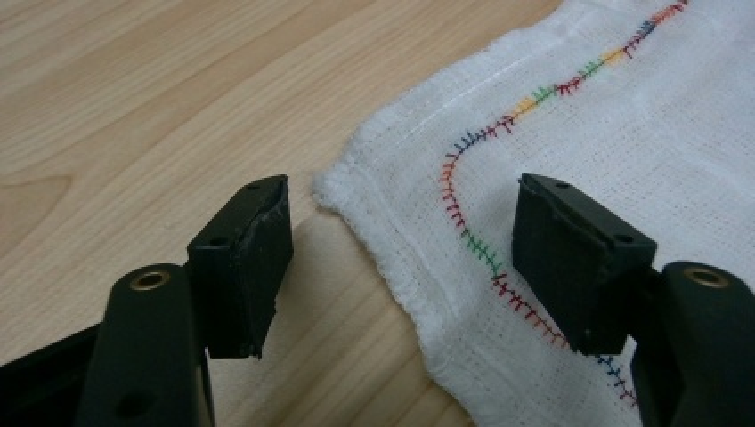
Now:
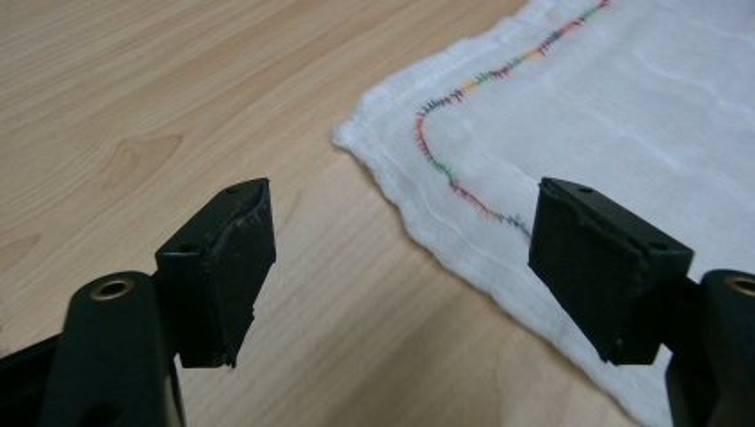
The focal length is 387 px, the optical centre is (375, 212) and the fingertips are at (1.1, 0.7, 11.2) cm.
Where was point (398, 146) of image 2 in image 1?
[415, 210]
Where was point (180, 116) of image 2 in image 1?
[72, 143]
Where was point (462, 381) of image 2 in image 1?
out of view
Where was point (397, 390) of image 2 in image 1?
out of view
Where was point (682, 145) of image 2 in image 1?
out of view
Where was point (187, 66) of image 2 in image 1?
[93, 58]
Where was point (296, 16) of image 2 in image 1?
out of view
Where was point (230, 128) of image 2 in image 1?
[151, 168]
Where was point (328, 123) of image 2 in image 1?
[300, 164]
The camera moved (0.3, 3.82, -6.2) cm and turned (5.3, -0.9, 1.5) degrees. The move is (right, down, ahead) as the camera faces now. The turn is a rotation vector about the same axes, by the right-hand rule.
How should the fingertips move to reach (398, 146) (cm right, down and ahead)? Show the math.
Same point in image 1: (415, 210)
Lens distortion: small
With the camera's turn undone = (415, 210) rotated by (-5.3, 0.9, -1.5) degrees = (422, 245)
Disparity in y = 245 - 146 = 99 px
Pixels from centre = 245 - 212 = 33 px
Depth = (focal length · move down - pixels from centre · move ahead) / disparity = (387 · 3.82 - 33 · (-6.2)) / 99 = (1478.34 - (-204.6)) / 99 = 1682.94 / 99 = 17.0 cm
Right of the camera = (x - centre x) · depth / focal length = (398 - 375) · 17.0 / 387 = 1.0 cm
Down from the camera = (y - centre y) · depth / focal length = (146 - 212) · 17.0 / 387 = -2.9 cm
Offset = (right, down, depth) - fingertips = (1.0, -2.9, 17.0) - (1.1, 0.7, 11.2) = (-0.1, -3.6, 5.8) cm
Would closing now pinch that exact spot? no
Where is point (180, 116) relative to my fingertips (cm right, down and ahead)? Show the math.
Same point in image 1: (72, 143)
Lens distortion: small
With the camera's turn undone = (72, 143) rotated by (-5.3, 0.9, -1.5) degrees = (84, 188)
Disparity in x = 84 - 180 = -96 px
Pixels from centre = 84 - 375 = -291 px
Depth = (focal length · move right - pixels from centre · move ahead) / disparity = (387 · 0.3 - (-291) · (-6.2)) / (-96) = (116.1 - 1804.2) / (-96) = -1688.1 / (-96) = 17.6 cm
Right of the camera = (x - centre x) · depth / focal length = (180 - 375) · 17.6 / 387 = -8.9 cm
Down from the camera = (y - centre y) · depth / focal length = (116 - 212) · 17.6 / 387 = -4.4 cm
Offset = (right, down, depth) - fingertips = (-8.9, -4.4, 17.6) - (1.1, 0.7, 11.2) = (-10.0, -5.1, 6.4) cm
Would closing now pinch that exact spot? no
